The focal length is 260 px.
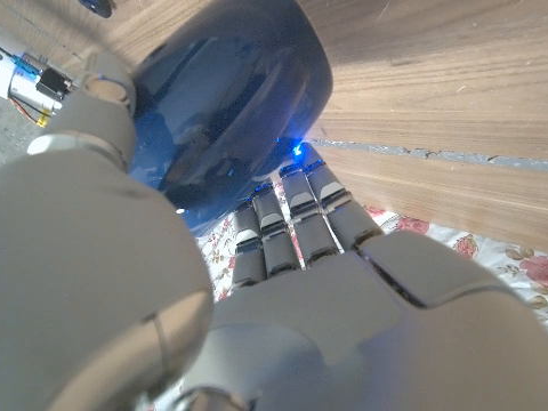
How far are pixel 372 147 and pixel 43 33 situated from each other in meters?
0.685

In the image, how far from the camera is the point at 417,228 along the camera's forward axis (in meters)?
0.530

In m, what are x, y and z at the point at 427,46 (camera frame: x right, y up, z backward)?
(0.113, 0.107, -0.190)

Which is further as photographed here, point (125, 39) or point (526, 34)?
point (125, 39)

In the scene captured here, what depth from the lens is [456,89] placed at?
0.698 feet

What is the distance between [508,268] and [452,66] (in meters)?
0.399

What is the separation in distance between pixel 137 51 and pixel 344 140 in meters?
0.355

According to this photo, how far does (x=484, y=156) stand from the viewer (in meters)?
0.270

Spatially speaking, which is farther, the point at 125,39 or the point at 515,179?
the point at 125,39

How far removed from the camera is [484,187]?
1.055ft

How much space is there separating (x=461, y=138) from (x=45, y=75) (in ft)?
1.663

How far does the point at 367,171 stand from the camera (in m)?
0.435

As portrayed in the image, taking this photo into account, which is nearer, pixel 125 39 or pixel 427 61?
pixel 427 61

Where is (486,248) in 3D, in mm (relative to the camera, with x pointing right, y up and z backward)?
(382, -71, -456)

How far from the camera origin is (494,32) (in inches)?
6.38

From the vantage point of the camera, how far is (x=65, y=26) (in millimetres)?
459

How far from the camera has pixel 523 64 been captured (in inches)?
6.76

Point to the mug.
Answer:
(230, 109)
